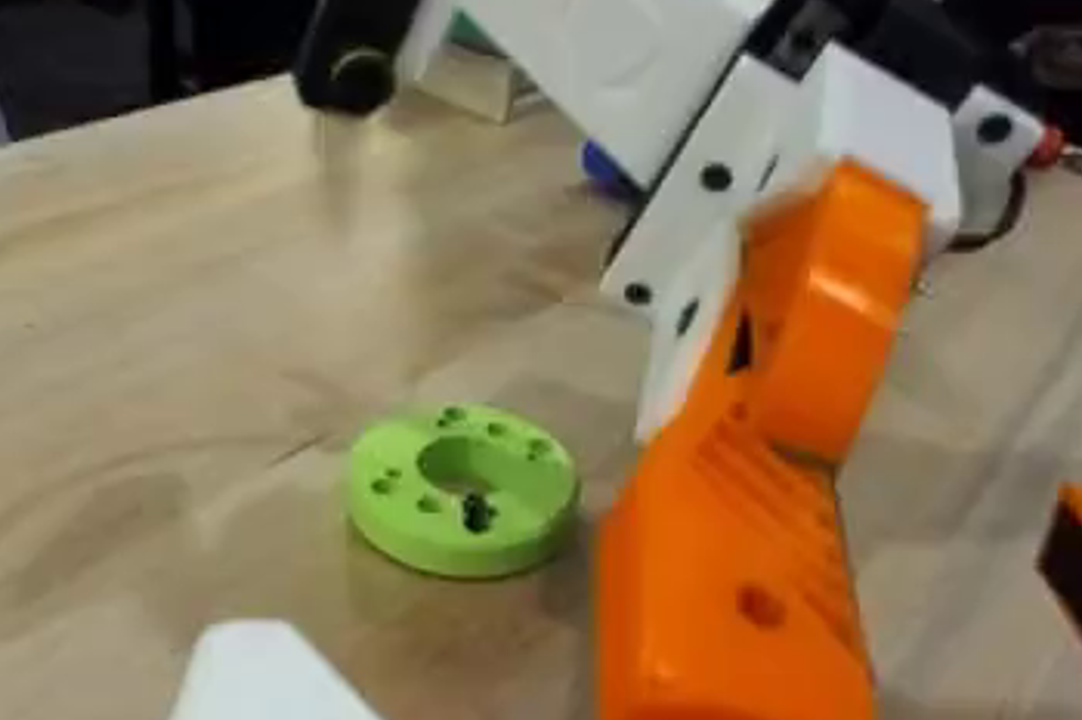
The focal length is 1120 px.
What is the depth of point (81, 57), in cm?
254.4
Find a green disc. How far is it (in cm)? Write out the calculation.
Position in the image: (459, 474)
Edge pixels: (350, 491), (576, 491)
Size in the image = 576 − 350 = 226 px
True size ≈ 8.4 cm
Distance = focal length × true size / size in the image = 1120 × 8.4 / 226 = 41.6 cm
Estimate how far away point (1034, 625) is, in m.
0.435
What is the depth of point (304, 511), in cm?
42.6
